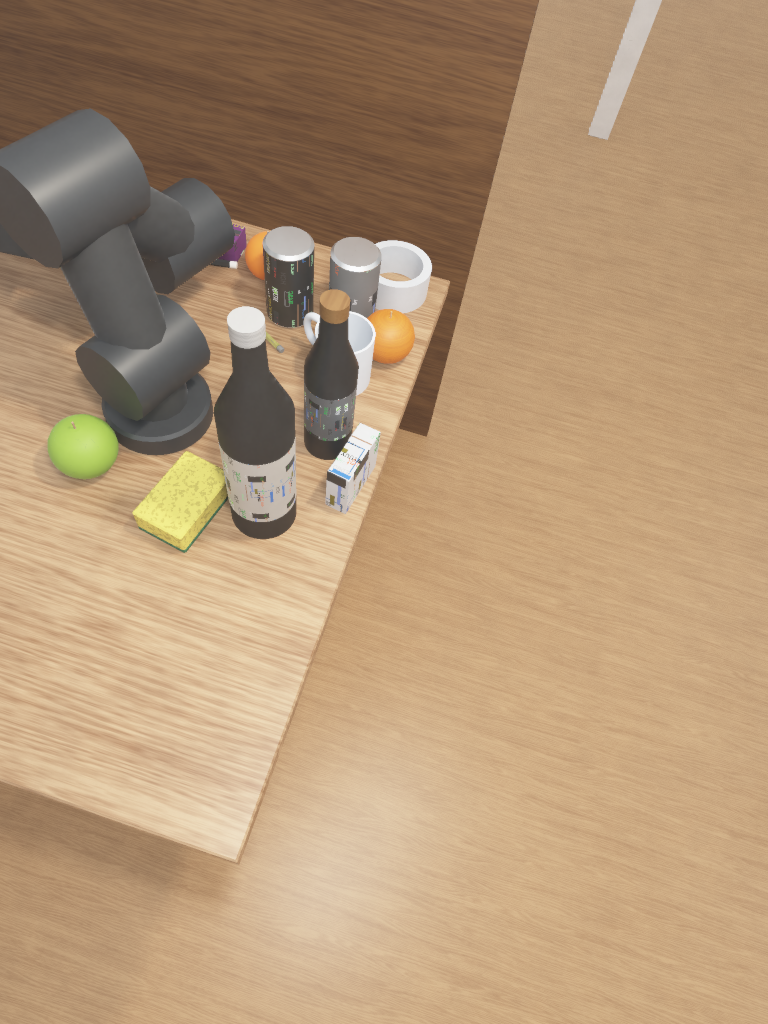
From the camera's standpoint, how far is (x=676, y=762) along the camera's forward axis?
141.6 centimetres

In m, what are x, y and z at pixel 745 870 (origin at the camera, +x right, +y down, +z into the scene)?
(0.702, 0.696, 1.322)

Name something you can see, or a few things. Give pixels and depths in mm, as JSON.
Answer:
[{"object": "bottle", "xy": [330, 380], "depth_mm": 729}]

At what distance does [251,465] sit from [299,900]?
931mm

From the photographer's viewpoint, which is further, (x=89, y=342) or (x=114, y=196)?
(x=89, y=342)

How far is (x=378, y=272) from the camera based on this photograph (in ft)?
2.909

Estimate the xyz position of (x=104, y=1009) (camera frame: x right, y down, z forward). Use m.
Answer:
(-0.457, 0.814, 1.114)

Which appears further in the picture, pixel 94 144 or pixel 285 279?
pixel 285 279

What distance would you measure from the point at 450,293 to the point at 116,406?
0.818 metres

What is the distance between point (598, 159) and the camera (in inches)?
99.84

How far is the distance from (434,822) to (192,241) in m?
1.095

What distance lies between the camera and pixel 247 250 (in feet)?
3.168

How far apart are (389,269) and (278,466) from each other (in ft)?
1.639

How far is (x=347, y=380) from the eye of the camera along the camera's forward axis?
73.6 cm

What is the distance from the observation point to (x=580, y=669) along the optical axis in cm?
149.9

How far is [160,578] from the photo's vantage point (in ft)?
2.455

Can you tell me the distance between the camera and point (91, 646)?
70.2cm

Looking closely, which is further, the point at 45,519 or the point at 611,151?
the point at 611,151
